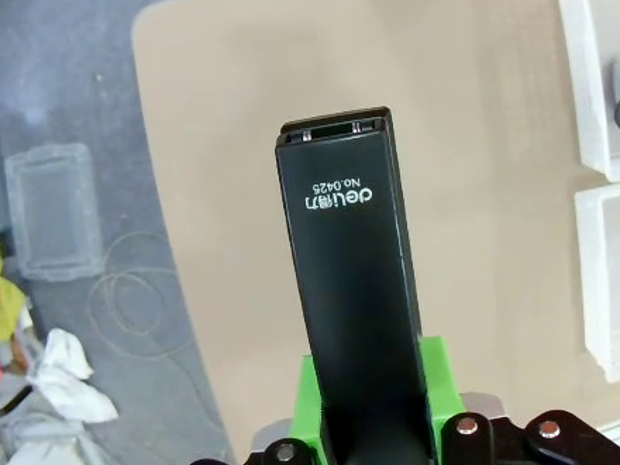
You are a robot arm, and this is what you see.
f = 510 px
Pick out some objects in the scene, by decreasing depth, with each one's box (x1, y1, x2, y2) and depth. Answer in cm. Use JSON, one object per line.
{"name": "white cloth", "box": [28, 328, 118, 423], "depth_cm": 139.4}
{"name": "clear plastic bin", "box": [6, 144, 104, 282], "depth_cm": 133.9}

